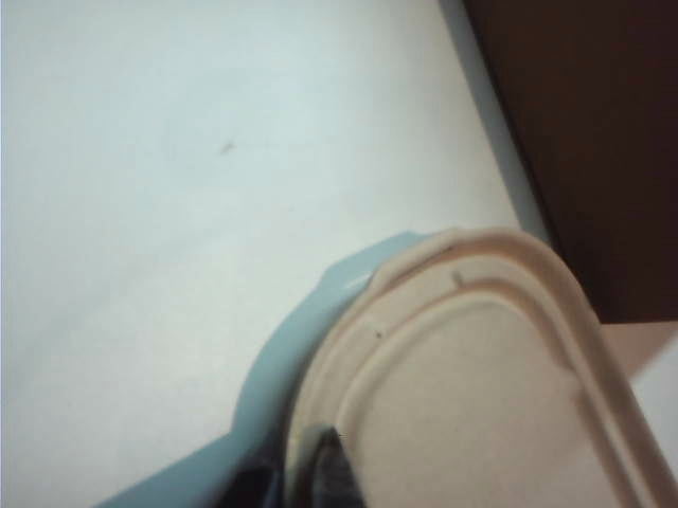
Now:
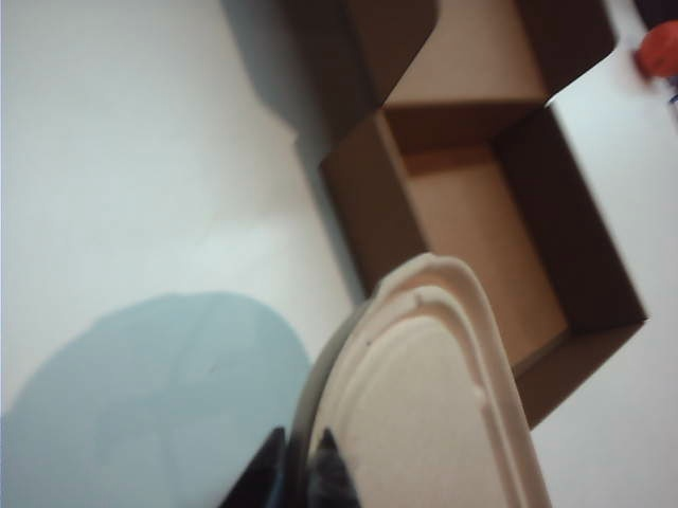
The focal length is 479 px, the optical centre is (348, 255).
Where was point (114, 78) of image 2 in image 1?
out of view
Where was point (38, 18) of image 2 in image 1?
out of view
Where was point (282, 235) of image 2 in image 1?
out of view
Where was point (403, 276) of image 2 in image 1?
moved
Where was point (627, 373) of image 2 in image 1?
out of view
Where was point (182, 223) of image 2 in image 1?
out of view
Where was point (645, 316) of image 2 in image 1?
out of view
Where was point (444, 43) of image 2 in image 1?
out of view
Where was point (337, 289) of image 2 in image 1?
[448, 64]
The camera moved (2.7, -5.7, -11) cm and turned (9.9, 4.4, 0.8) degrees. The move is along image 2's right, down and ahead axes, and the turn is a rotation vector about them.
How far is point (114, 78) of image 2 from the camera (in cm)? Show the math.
Match in image 1: out of view, so can't triangulate
Estimated depth ≈ 24.1 cm
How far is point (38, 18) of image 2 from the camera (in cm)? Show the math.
Match in image 1: out of view, so can't triangulate
Estimated depth ≈ 22.6 cm
